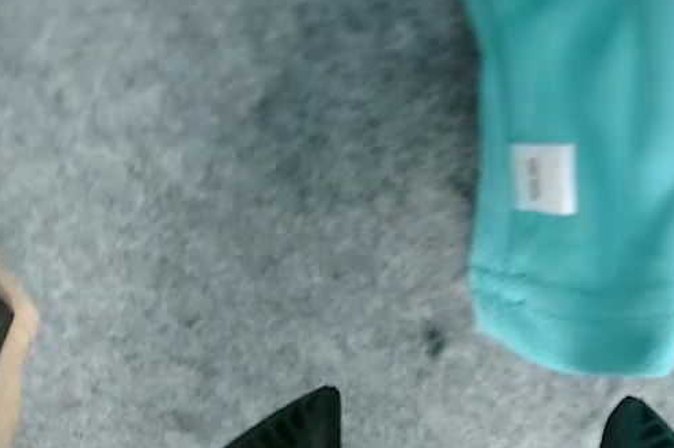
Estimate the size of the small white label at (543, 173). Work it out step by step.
True size: about 1.7 cm
Edges: (543, 144), (543, 212)
Size in pixels = 212 - 144 = 68 px
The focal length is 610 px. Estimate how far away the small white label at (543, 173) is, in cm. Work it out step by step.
Depth = focal length * true size / size in pixels = 610 * 1.7 / 68 = 15.2 cm
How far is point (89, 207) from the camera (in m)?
0.16
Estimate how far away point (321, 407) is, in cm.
11.9
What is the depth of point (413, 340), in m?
0.17
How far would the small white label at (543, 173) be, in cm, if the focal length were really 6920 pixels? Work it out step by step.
Depth = focal length * true size / size in pixels = 6920 * 1.7 / 68 = 173.0 cm
